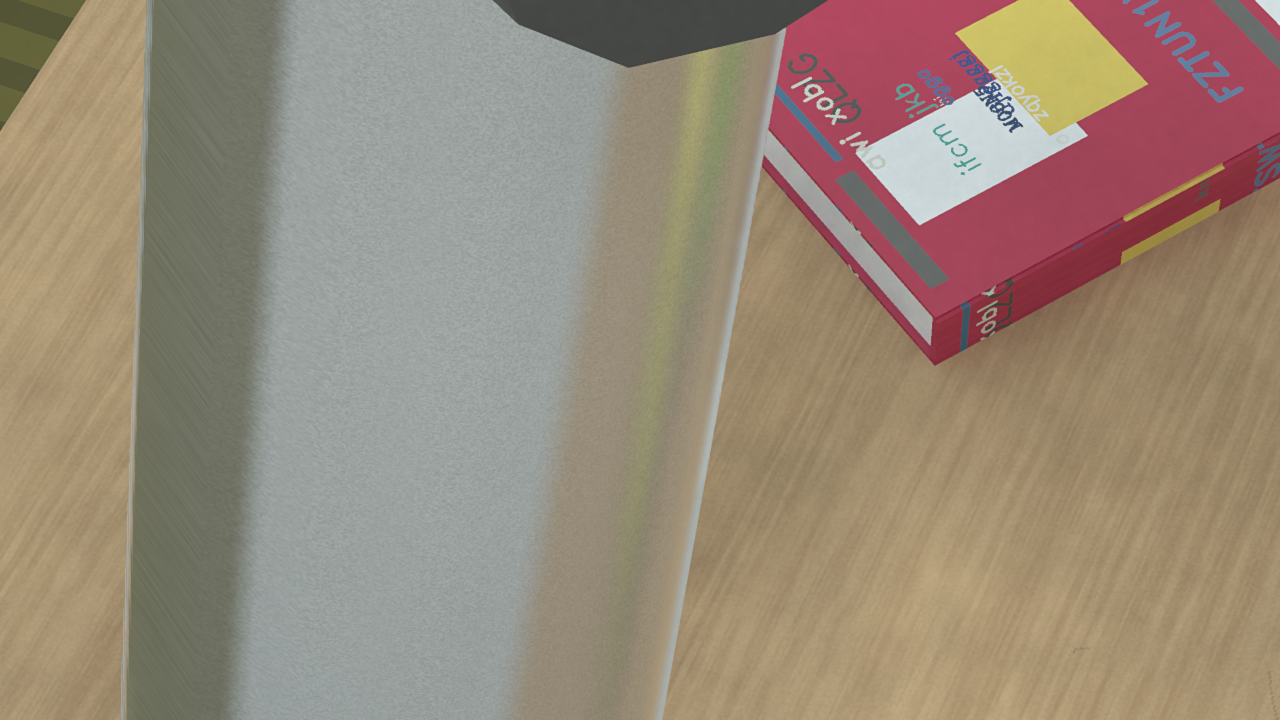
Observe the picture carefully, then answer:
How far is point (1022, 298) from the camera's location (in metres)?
1.045

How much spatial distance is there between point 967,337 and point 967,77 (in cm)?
6.7

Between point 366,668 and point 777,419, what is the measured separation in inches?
19.73

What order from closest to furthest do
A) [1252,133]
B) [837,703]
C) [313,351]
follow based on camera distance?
[313,351], [837,703], [1252,133]

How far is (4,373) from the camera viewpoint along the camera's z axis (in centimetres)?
104.4

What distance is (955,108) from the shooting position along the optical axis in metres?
1.066

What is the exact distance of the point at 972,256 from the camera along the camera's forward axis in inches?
40.97

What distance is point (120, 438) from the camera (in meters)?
1.033

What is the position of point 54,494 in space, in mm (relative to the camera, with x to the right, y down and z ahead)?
(-129, 30, 1024)

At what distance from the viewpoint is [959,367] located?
104.3 centimetres

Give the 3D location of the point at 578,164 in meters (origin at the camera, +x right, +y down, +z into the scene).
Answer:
(-0.006, -0.020, 0.479)

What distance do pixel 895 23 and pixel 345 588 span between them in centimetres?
57.1

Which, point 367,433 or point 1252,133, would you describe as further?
point 1252,133

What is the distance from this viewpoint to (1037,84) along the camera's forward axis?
3.512 ft

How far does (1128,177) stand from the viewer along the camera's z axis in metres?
1.054

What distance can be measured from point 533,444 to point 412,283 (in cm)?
3.0

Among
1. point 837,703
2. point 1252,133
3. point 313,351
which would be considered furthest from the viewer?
point 1252,133

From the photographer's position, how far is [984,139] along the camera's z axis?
1.061m

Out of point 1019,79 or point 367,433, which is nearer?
point 367,433

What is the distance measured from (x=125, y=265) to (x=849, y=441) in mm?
171

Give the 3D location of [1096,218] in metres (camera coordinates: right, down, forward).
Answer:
(0.102, -0.032, 1.047)

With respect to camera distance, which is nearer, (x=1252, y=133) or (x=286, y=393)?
(x=286, y=393)

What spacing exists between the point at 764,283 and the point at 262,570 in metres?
0.532
